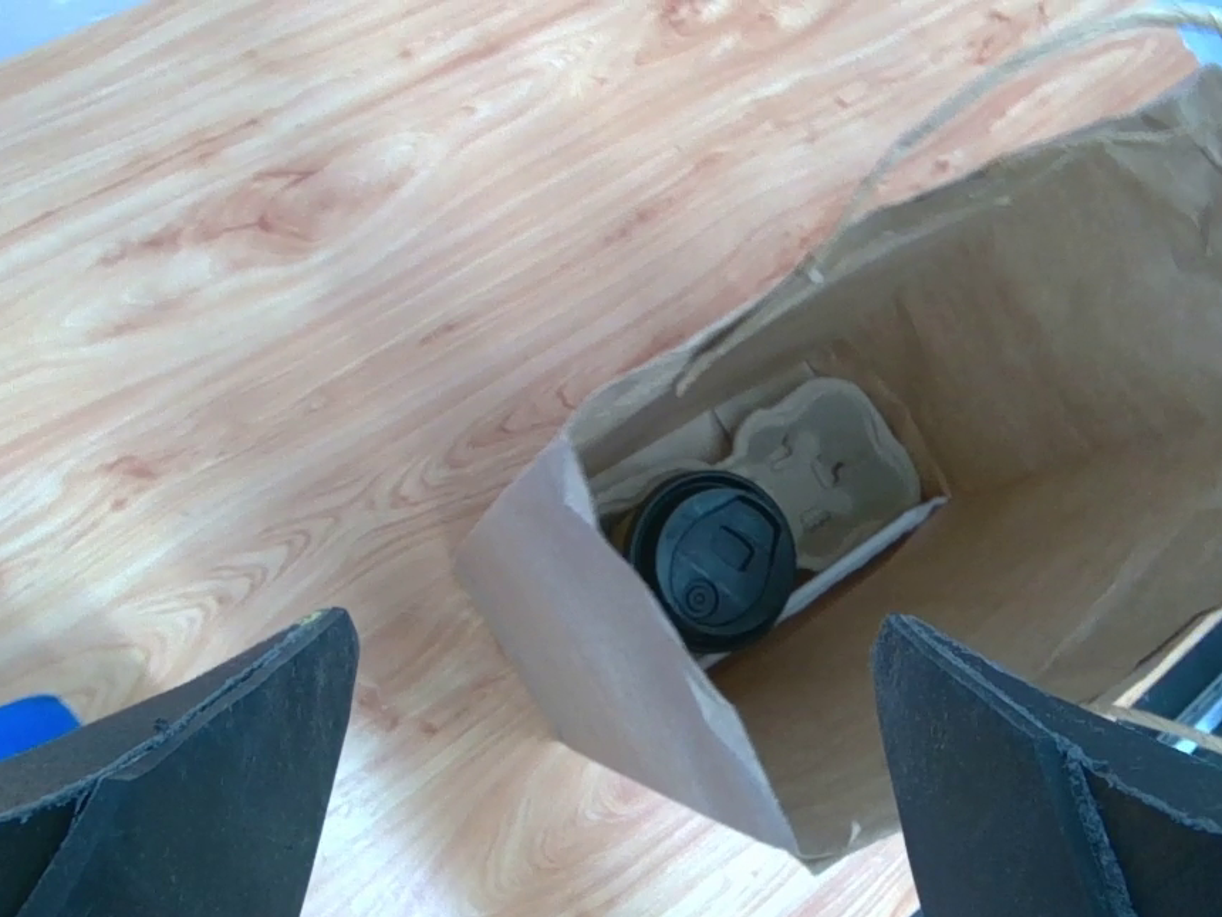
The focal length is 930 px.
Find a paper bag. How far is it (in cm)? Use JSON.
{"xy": [1104, 343], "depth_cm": 38.4}
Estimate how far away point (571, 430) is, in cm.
24.2
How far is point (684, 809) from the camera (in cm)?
52.8
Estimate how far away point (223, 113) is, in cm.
53.9
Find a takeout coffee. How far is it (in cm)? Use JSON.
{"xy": [715, 559], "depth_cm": 44.0}
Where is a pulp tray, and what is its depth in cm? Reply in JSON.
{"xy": [806, 438], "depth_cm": 54.5}
